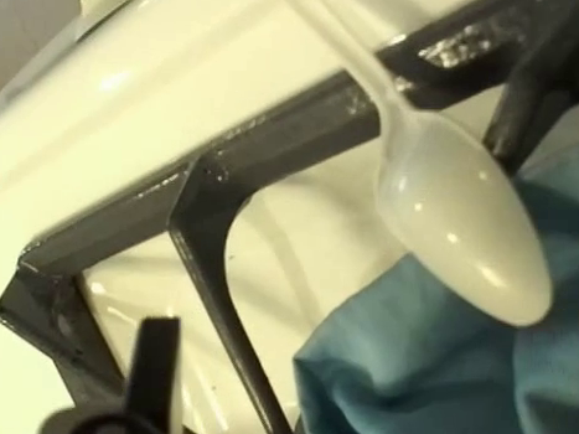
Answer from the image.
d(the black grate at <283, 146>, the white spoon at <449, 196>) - 84 millimetres
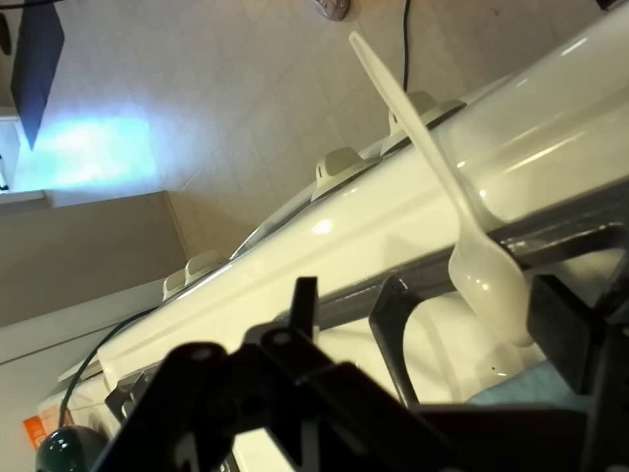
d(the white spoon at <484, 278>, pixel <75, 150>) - 4426 millimetres
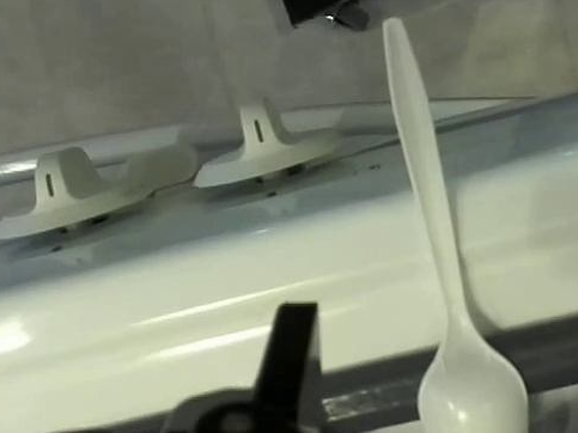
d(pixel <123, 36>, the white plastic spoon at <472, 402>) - 1128 millimetres
